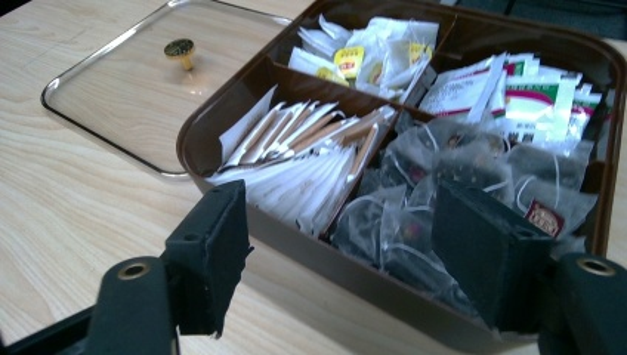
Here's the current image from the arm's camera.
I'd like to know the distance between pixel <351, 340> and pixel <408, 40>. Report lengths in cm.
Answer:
25.5 cm
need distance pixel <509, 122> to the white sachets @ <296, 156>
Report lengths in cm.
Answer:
15.9 cm
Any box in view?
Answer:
yep
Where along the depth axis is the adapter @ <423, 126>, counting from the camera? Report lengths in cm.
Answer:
not in frame
